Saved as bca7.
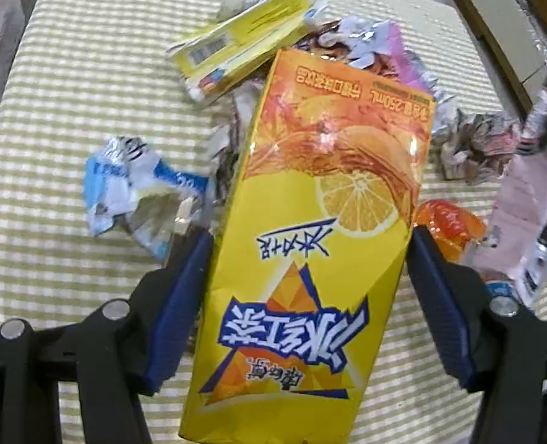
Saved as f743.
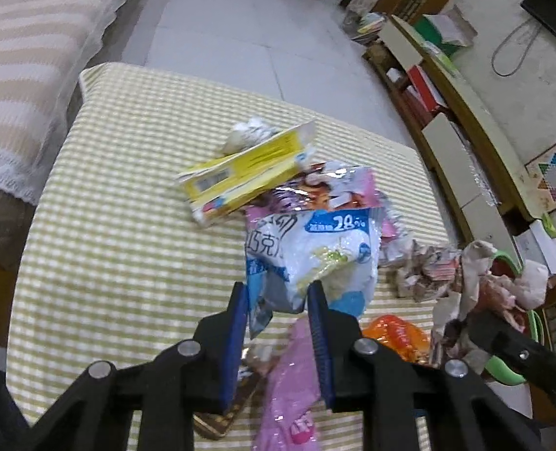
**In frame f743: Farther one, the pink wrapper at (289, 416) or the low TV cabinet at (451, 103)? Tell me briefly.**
That would be the low TV cabinet.

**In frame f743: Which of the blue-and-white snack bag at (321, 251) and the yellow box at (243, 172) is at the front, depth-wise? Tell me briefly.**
It looks like the blue-and-white snack bag is nearer.

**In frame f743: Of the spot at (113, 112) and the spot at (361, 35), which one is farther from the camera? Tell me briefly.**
The spot at (361, 35).

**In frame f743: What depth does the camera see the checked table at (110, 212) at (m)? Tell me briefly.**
0.236 m, roughly.

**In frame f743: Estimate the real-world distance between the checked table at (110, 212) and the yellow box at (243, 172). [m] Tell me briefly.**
Somewhere around 0.126 m.

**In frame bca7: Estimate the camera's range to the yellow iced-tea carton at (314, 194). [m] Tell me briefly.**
About 0.103 m from the camera.

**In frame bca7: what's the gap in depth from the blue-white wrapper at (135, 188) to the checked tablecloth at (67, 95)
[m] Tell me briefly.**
Something like 0.043 m.

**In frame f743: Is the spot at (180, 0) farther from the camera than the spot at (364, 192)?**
Yes.

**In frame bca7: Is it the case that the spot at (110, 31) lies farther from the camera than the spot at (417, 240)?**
Yes.

